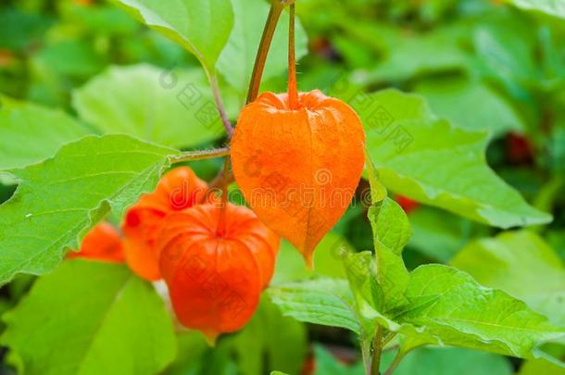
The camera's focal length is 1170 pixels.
Is the orange chinese lantern husk at (299, 164) small enough across to fit a 4 inches opening?
A. No B. Yes
Answer: B
